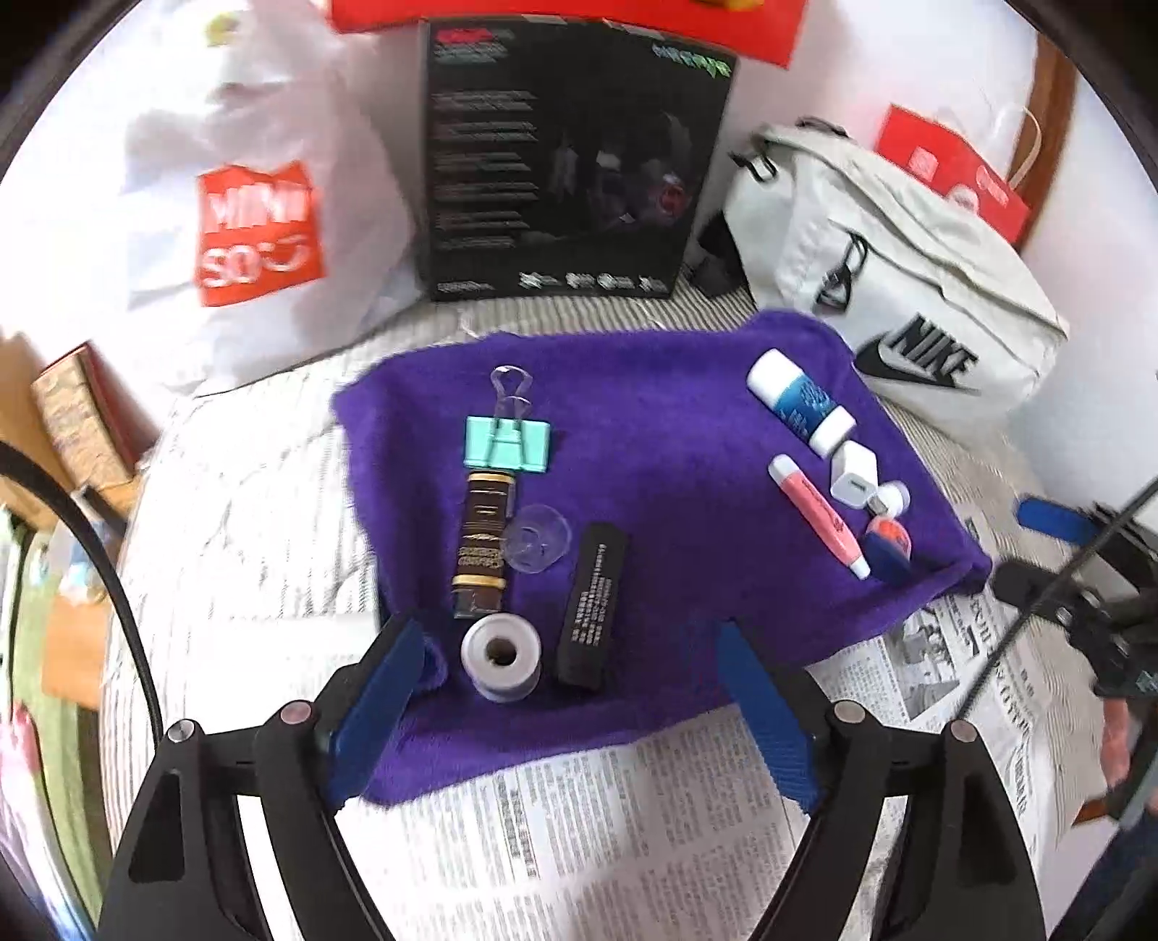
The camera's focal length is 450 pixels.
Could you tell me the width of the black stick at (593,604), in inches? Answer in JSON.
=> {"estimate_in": 0.8}
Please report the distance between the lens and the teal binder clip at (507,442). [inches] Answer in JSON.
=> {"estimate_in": 9.0}
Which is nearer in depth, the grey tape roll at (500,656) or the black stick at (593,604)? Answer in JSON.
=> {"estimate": "grey tape roll"}
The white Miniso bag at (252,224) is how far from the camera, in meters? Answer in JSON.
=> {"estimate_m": 0.157}
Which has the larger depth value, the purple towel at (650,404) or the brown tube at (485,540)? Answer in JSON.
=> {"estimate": "purple towel"}
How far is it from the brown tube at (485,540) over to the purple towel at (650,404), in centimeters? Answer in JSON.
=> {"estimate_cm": 14.0}
